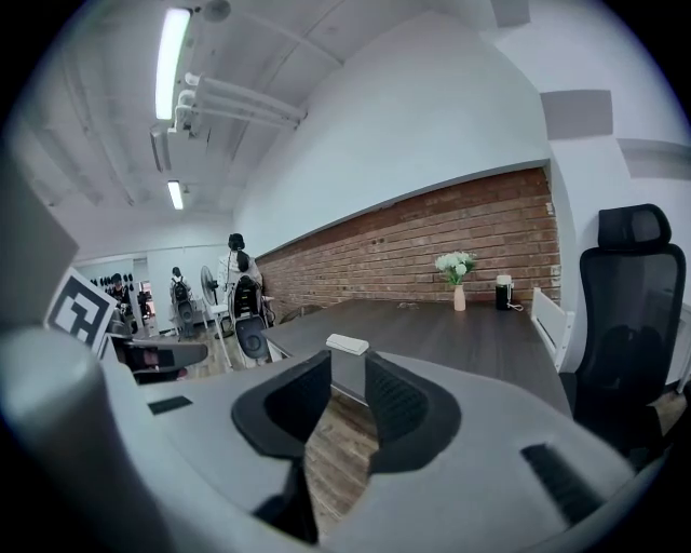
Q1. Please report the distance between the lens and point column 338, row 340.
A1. Roughly 579 millimetres

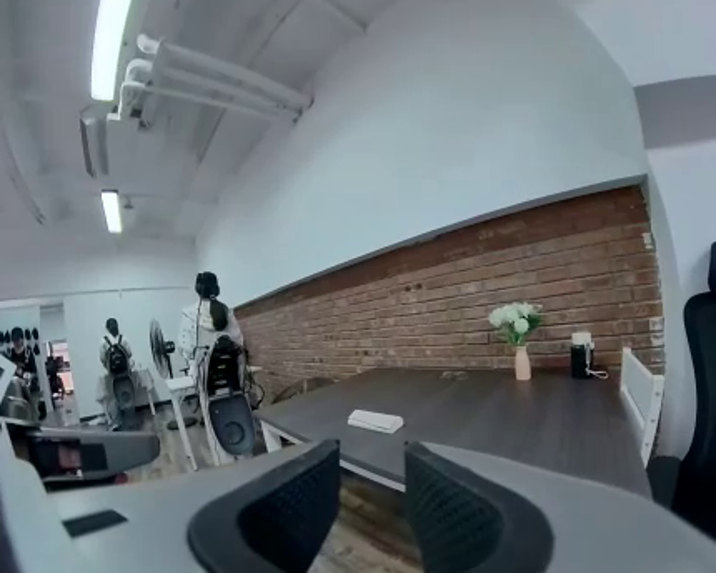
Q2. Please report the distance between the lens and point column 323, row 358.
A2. Roughly 1865 millimetres

